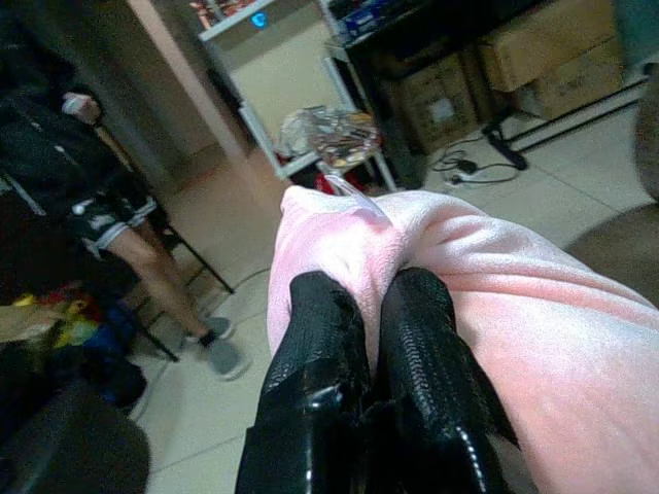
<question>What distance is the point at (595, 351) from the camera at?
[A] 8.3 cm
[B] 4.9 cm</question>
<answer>A</answer>
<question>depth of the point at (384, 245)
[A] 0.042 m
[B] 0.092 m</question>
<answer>B</answer>
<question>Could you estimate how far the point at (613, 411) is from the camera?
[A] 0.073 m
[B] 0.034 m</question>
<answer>A</answer>
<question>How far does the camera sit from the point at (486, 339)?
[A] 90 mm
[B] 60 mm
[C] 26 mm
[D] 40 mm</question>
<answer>A</answer>
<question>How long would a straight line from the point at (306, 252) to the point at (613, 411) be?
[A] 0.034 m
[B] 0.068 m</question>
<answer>B</answer>
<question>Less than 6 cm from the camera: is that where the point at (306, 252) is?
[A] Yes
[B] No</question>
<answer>B</answer>
